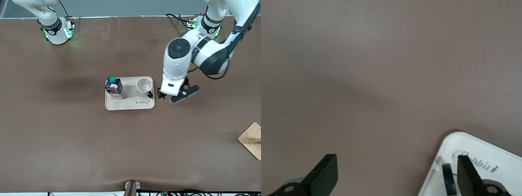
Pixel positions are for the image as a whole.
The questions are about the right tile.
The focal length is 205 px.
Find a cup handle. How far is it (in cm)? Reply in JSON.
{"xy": [450, 179], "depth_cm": 32.7}
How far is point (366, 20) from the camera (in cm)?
39.7
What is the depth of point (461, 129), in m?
0.39
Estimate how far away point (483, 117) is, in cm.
38.4
